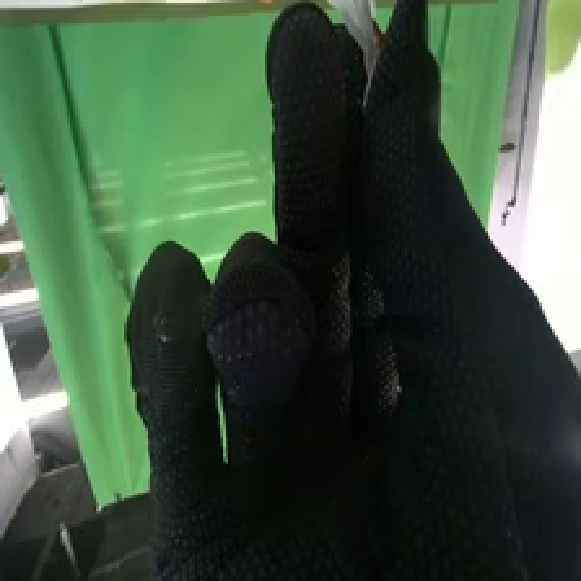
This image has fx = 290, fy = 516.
what depth is pixel (107, 247) at
Report lengths in millimetres. Just the number.
1118
how far pixel (40, 551) from pixel (81, 359)
Report lengths in millimetres. Just the number.
2003
How far away from the viewer does pixel (125, 299) sit? Report lengths in millimetres. Just the number.
1175
Can you tell how far pixel (81, 359) is from the camera? Report lengths in millimetres. Just the number.
1191
Distance from pixel (483, 86) to pixel (107, 247)? Report lengths in millimetres. Just the number.
1555
Depth comparison between pixel (40, 551) and pixel (188, 216): which is farther?
pixel (40, 551)
Could you tell me how far apart pixel (203, 213) and pixel (125, 299) really are? Report lengths in millimetres. Just the number.
381
Tell me how far into the scene pixel (483, 86) sits, measured from the camera. Report lengths in millimetres. Just the number.
1207
